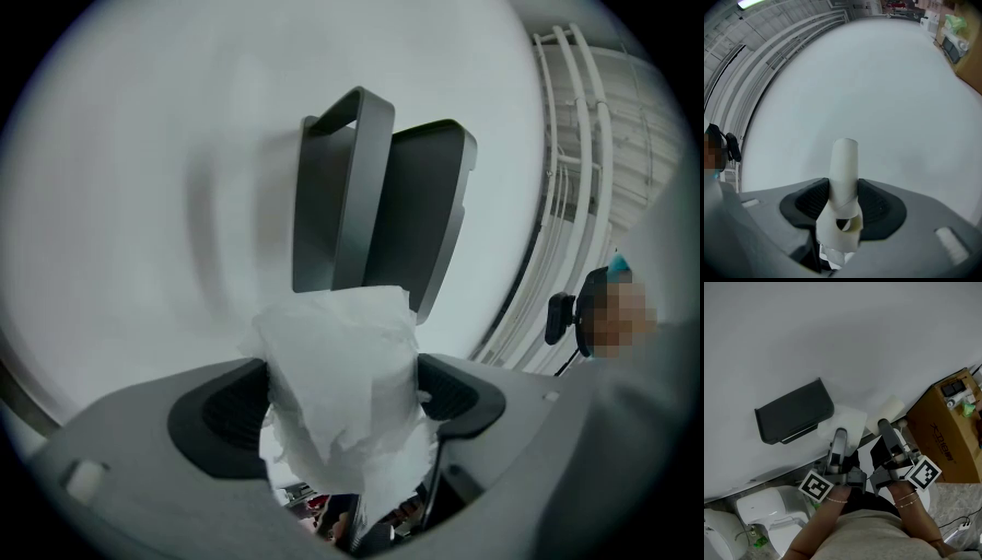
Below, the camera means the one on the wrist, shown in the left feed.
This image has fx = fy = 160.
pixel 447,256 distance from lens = 11.7 centimetres
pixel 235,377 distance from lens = 6.6 centimetres
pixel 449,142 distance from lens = 8.9 centimetres
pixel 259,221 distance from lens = 13.2 centimetres
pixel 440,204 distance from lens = 10.6 centimetres
